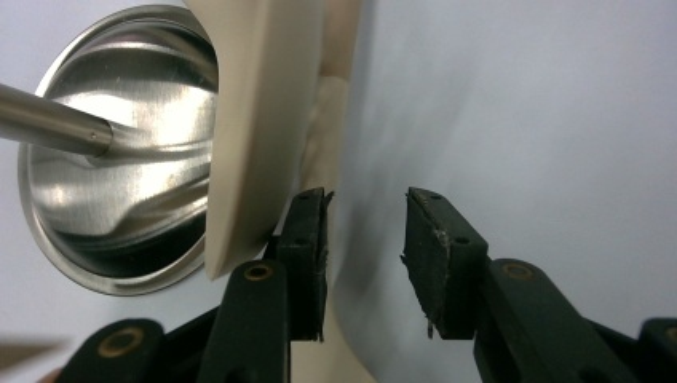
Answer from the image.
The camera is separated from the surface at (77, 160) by 18 cm.
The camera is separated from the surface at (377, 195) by 14 cm.
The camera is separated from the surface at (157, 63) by 17 cm.
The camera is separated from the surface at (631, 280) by 12 cm.
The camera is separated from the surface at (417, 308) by 14 cm.
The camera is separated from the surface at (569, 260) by 12 cm.
